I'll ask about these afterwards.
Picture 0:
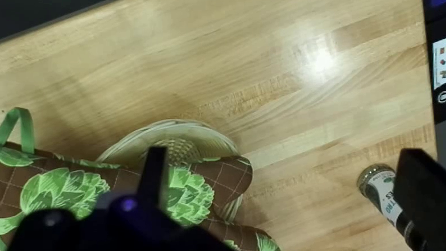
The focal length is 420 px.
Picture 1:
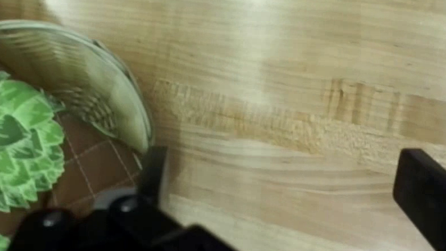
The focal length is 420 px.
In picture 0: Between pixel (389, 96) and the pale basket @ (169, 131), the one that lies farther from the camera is pixel (389, 96).
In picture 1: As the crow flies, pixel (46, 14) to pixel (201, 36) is 11.9cm.
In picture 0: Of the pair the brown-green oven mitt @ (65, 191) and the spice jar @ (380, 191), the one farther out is the spice jar.
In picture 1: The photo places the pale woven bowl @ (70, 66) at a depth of 27.4cm.
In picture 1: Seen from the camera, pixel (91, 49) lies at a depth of 24.9cm.
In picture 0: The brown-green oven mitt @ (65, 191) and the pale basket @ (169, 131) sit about 11.0cm from each other.
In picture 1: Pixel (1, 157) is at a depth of 22.6cm.
